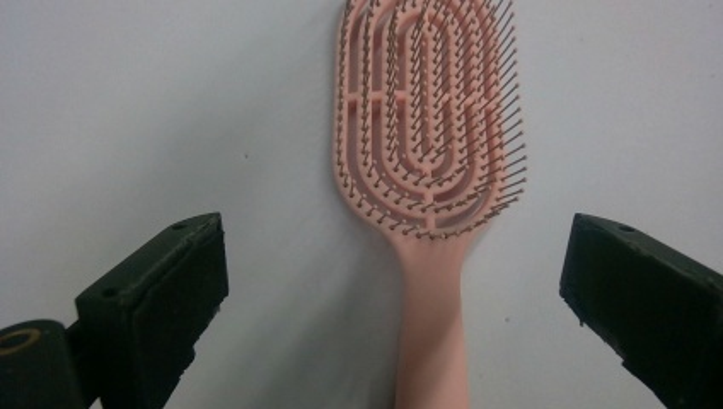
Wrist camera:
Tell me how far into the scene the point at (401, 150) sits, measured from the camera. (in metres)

0.148 m

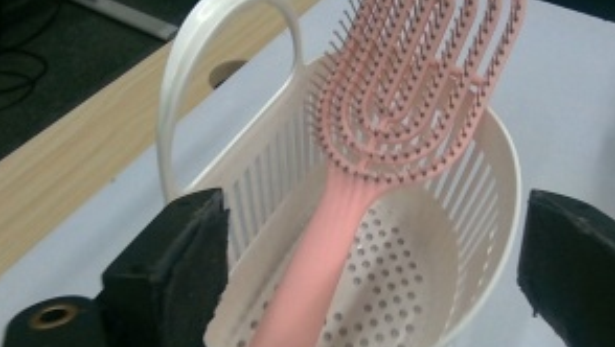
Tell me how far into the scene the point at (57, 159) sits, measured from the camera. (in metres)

0.337 m

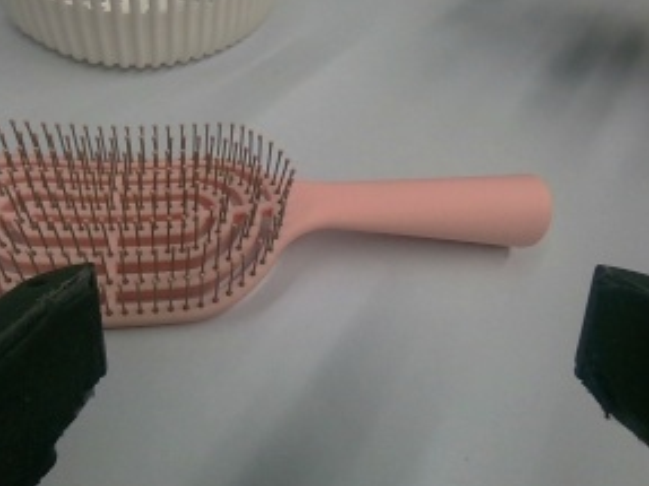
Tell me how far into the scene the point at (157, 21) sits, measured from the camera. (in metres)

0.212 m

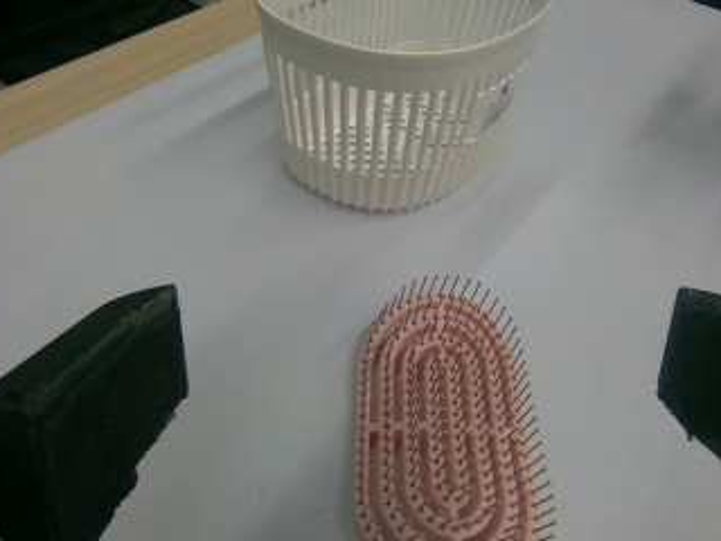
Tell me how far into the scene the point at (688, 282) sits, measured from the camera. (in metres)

0.269 m

